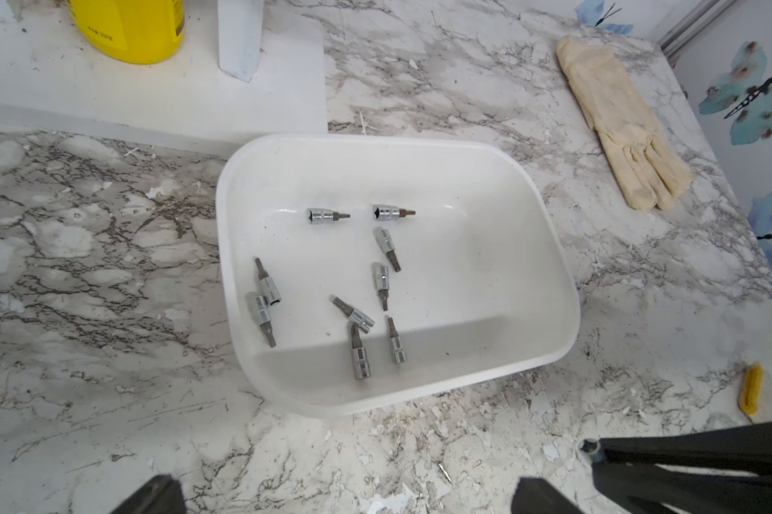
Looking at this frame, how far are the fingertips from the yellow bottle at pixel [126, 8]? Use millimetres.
Looks like 285 mm.
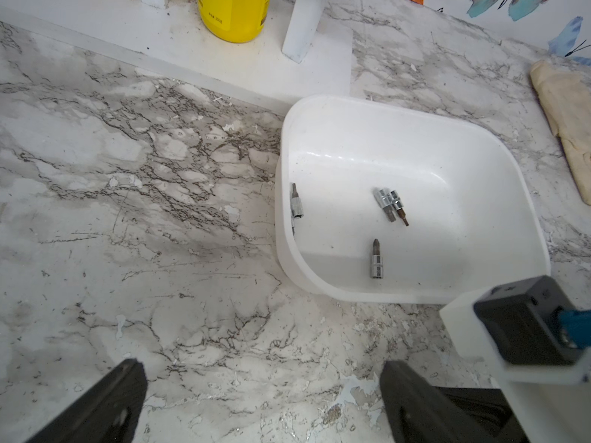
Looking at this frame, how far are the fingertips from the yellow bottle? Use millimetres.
Looks like 288 mm.
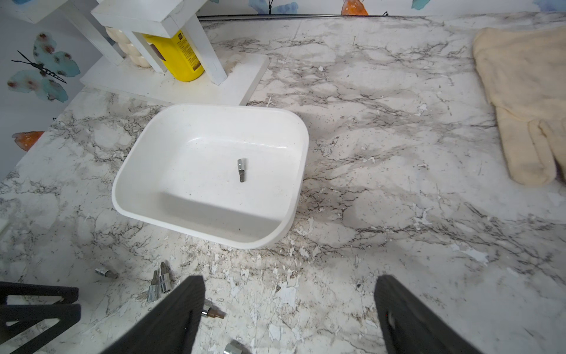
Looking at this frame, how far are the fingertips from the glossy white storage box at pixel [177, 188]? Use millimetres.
Looks like 275 mm.
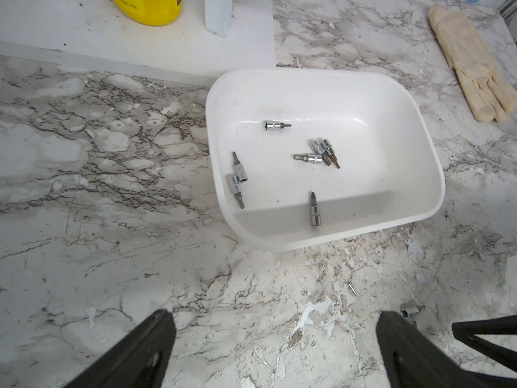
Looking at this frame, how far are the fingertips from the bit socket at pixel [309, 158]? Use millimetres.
Looks like 200 mm.
